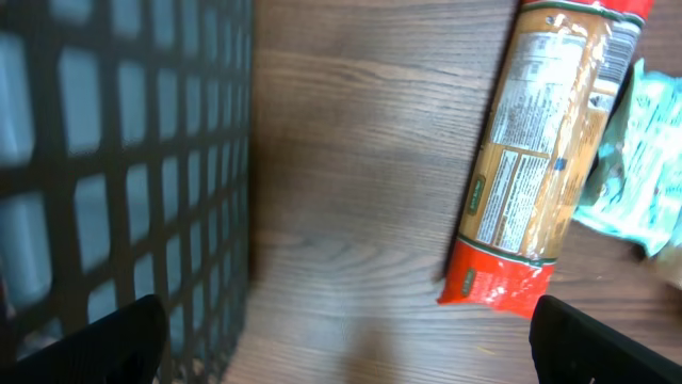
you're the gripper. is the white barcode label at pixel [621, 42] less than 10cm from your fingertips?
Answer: No.
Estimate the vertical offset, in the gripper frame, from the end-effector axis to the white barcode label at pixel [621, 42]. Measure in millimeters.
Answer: 62mm up.
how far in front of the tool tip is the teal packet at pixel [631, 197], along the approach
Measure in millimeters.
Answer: 160mm.
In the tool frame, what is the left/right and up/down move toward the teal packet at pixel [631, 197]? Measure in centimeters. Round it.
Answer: 22cm to the right and 4cm down.
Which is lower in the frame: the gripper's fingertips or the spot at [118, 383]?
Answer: The spot at [118, 383].
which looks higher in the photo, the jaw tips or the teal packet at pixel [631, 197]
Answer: The teal packet at pixel [631, 197].
